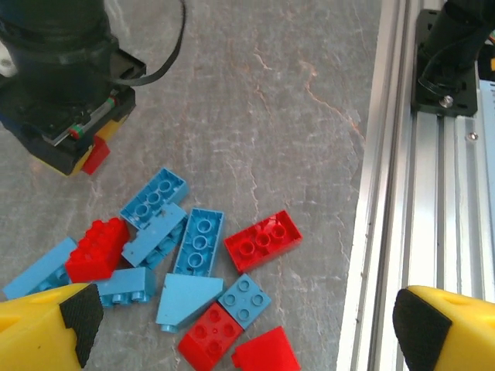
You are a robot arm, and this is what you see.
<question>Estimate the distance from the camera to the smooth light blue lego at (196, 256). Measure in inches.</question>
<answer>10.6</answer>
<question>If I'm the end effector, what's the offset to the light blue brick at (244, 301) from my fingertips in inches? Use signs: + is left and up and forward.</question>
<answer>(0.1, -4.7, 4.4)</answer>
<question>Would the gripper still be short of the glossy red lego at (268, 239) after advancing 4 inches in the direction it points? Reply YES or NO.</question>
<answer>YES</answer>
<question>Should you shift left or right to be lined up with the smooth light blue lego at (196, 256)?</question>
<answer>left</answer>
<question>gripper has to go right for the glossy red lego at (268, 239)? Reply YES or NO.</question>
<answer>YES</answer>
